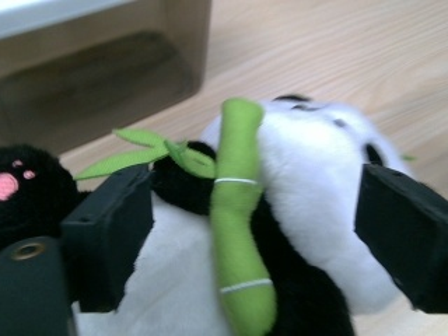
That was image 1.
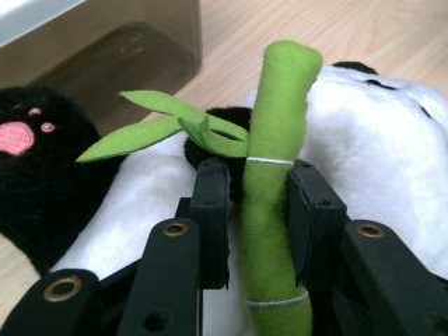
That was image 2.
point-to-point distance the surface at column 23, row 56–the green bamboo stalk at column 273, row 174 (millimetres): 151
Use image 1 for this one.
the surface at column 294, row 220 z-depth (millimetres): 146
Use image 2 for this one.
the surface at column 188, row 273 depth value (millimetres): 57
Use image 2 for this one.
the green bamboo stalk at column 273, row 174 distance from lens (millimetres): 105
